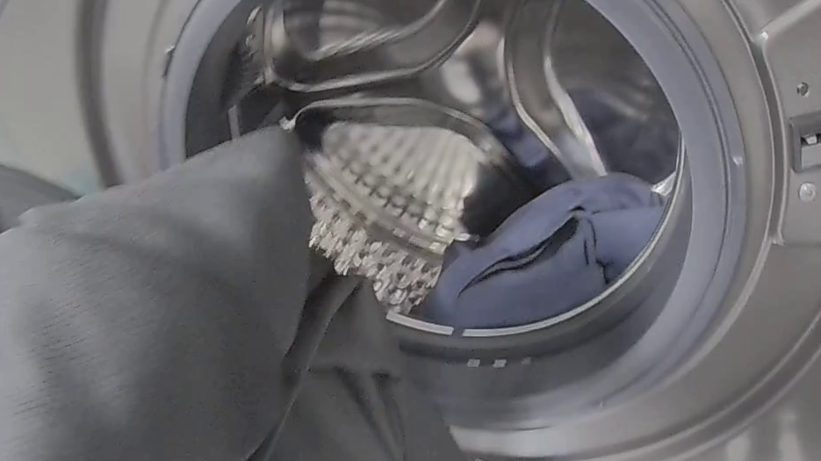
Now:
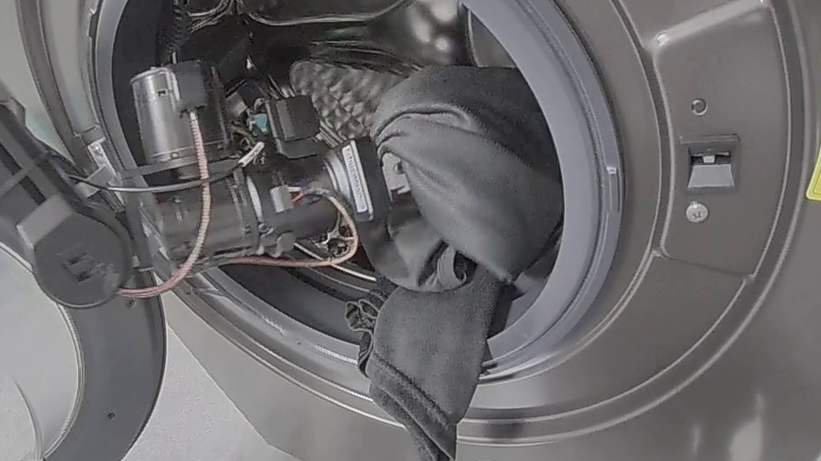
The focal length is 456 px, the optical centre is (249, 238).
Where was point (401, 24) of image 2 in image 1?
[435, 81]
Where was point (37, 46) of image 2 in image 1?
[90, 96]
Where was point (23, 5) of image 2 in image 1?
[80, 51]
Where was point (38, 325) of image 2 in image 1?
hidden
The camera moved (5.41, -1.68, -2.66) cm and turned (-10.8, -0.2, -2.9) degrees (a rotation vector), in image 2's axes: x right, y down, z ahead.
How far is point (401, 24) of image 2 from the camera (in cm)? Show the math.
In image 1: (435, 81)
Lens distortion: too large to triangulate
Depth ≈ 42.3 cm
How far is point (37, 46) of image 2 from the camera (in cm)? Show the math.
In image 1: (90, 96)
Lens distortion: too large to triangulate
Depth ≈ 30.8 cm
